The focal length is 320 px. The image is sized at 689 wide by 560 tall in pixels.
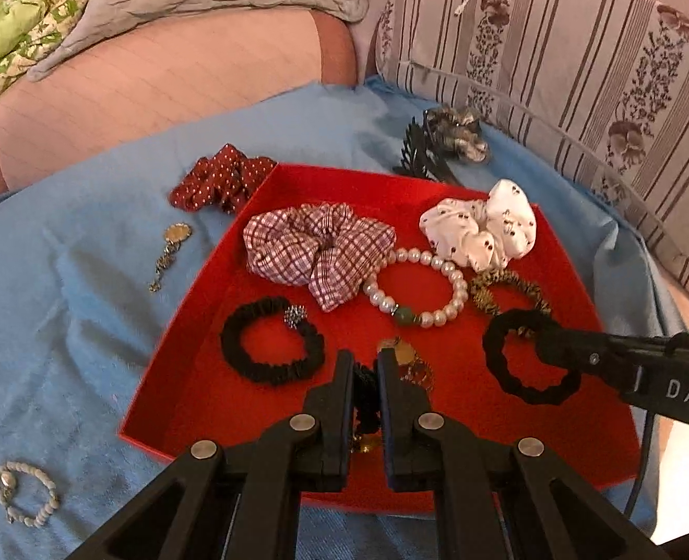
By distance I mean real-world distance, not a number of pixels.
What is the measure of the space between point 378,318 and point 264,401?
0.267 feet

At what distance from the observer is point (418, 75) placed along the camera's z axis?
0.495 m

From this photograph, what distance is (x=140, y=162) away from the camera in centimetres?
32.6

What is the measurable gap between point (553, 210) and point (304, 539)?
0.375 m

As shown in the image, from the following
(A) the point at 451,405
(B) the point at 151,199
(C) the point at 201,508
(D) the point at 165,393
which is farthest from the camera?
(B) the point at 151,199

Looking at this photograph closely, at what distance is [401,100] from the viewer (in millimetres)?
517

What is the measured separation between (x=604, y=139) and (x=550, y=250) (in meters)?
0.244

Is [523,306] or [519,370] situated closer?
[519,370]

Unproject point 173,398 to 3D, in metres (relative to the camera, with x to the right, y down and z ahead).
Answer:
(-0.086, 0.059, 0.136)

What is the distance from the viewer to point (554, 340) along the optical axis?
5.18 inches

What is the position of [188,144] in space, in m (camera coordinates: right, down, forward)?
(-0.209, -0.176, 0.360)

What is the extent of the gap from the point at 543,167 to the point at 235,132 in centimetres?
39.8

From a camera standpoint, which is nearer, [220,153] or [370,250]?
[370,250]

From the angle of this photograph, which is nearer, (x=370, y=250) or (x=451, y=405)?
(x=451, y=405)

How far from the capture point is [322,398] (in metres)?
0.086

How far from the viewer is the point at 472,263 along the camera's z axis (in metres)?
0.210

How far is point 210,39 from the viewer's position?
396 mm

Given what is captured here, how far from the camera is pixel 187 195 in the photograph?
24.8cm

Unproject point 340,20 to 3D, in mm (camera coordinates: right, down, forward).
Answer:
(-21, -556, 522)

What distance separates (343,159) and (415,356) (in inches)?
9.60

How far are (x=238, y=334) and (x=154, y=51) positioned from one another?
19.98 inches

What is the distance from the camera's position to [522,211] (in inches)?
8.35

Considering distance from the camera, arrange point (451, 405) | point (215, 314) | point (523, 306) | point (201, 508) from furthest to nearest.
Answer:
point (523, 306), point (215, 314), point (451, 405), point (201, 508)
